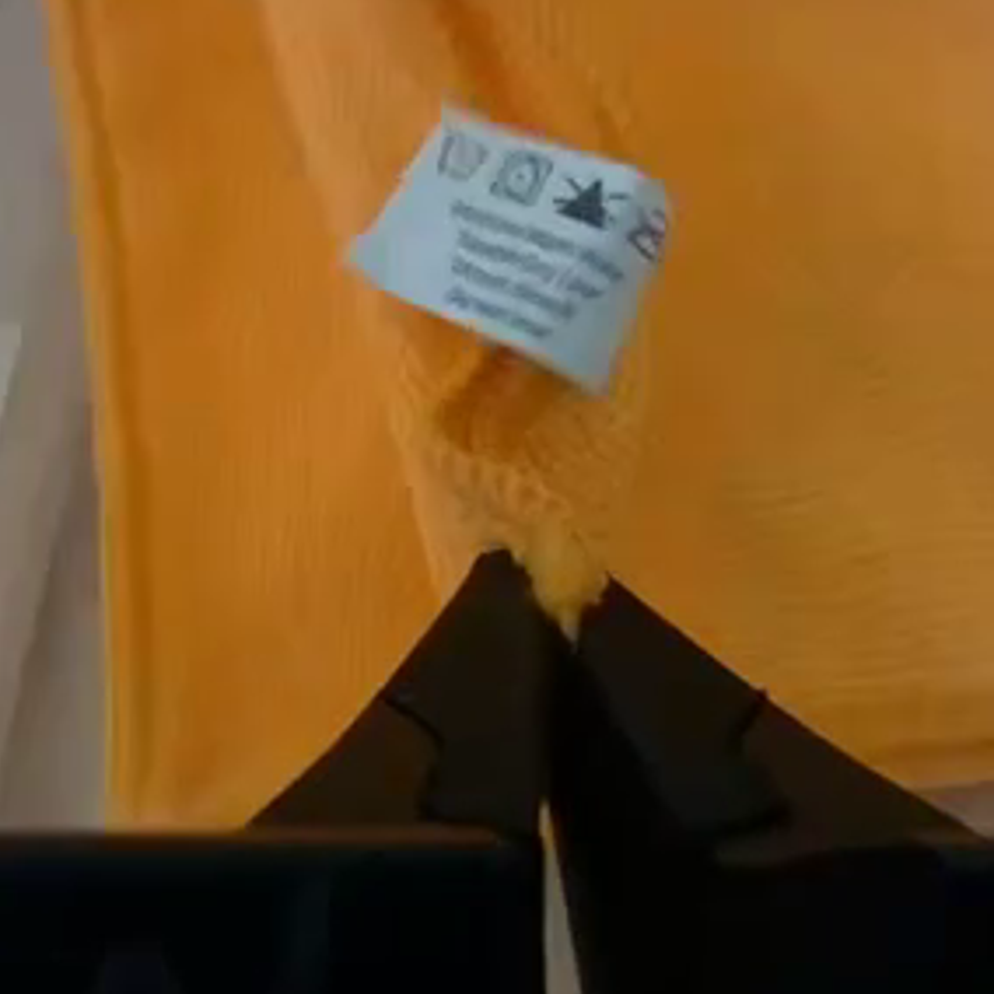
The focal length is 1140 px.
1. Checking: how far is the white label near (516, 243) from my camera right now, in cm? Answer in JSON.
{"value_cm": 11.2}
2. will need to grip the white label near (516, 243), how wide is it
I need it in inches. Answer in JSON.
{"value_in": 1.1}
